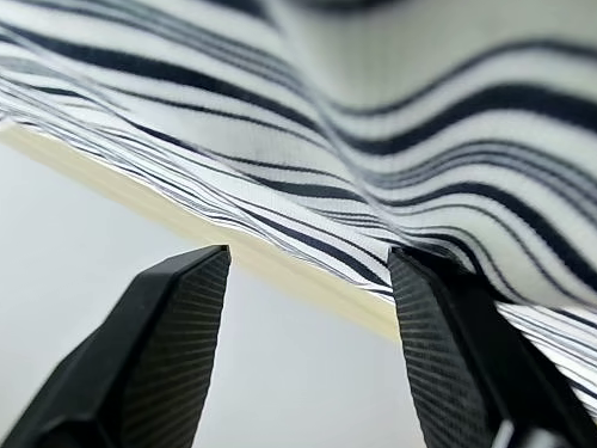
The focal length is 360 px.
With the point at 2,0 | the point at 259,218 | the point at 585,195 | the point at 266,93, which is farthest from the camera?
the point at 259,218

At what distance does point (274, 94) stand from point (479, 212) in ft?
0.148

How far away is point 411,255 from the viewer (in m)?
0.088

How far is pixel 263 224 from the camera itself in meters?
0.149

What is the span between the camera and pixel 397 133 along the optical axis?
0.202 ft

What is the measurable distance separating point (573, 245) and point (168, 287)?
7.5 centimetres

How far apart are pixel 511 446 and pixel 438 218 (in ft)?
0.130

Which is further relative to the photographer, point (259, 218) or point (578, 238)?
point (259, 218)

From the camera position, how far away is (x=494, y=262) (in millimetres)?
69

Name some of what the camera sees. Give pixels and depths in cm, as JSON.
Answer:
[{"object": "striped cloth", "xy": [471, 86], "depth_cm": 5.4}]

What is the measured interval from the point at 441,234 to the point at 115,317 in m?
0.063

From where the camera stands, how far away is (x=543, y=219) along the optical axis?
59 millimetres

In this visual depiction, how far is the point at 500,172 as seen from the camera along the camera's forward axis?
0.059m

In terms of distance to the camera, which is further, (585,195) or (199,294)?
(199,294)

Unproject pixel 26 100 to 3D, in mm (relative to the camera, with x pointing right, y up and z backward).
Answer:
(-102, 46, -143)

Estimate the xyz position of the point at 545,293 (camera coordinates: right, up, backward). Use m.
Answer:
(0.053, -0.015, -0.074)

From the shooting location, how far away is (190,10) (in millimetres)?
65

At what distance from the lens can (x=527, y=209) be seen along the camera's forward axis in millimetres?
59
